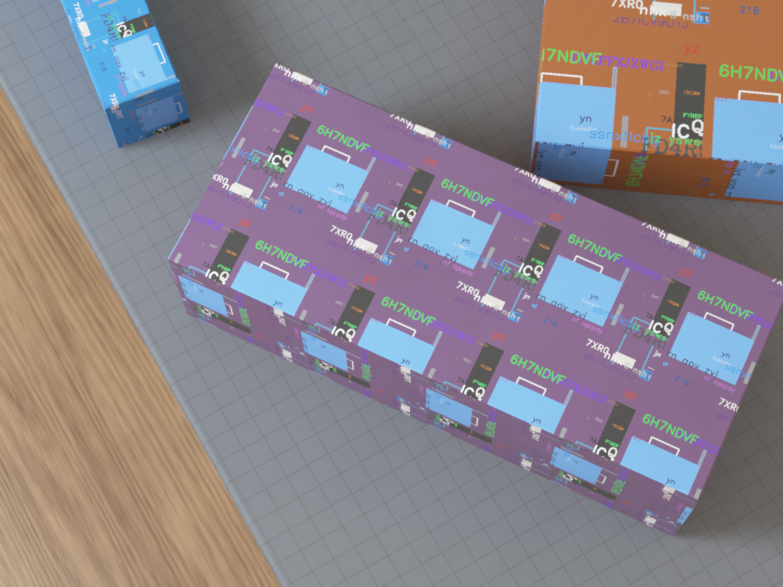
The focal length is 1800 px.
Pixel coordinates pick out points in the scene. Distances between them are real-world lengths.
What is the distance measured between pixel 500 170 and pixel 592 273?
0.06m

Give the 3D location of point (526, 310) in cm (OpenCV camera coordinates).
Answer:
(5.9, 0.7, 78.3)

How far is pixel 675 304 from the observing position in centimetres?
78.3

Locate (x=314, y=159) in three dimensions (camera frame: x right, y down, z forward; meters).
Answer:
(-0.035, -0.060, 0.807)

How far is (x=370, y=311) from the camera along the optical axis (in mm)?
783

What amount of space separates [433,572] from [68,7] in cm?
32.2

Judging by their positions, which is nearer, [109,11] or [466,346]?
[466,346]

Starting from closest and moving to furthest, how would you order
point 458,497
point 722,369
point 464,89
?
1. point 722,369
2. point 458,497
3. point 464,89

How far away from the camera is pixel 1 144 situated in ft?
5.45

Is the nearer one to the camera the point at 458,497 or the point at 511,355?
the point at 511,355

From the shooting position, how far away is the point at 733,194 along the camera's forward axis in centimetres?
87.4

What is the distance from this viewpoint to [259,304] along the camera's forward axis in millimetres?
791

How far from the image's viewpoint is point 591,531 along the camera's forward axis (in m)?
0.83

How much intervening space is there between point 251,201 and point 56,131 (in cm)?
14.9

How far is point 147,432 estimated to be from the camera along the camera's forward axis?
1.57 m

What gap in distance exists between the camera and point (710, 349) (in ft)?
2.55

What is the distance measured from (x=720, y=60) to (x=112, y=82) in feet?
0.95
